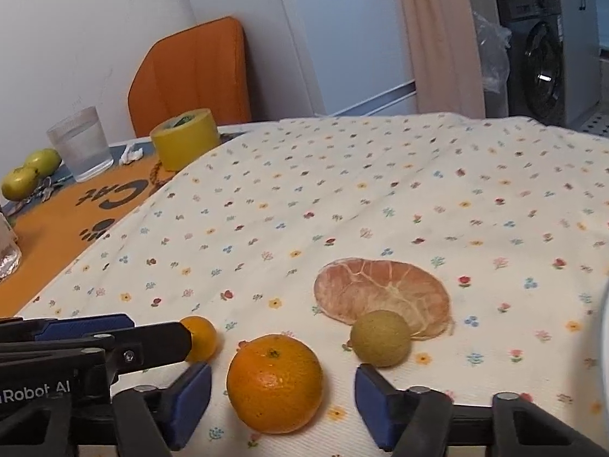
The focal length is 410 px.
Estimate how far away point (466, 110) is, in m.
1.048
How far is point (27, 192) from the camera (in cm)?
61.3
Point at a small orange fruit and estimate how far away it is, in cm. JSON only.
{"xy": [274, 374], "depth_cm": 15.7}
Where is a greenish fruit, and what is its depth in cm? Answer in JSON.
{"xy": [378, 335], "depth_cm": 17.3}
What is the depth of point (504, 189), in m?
0.263
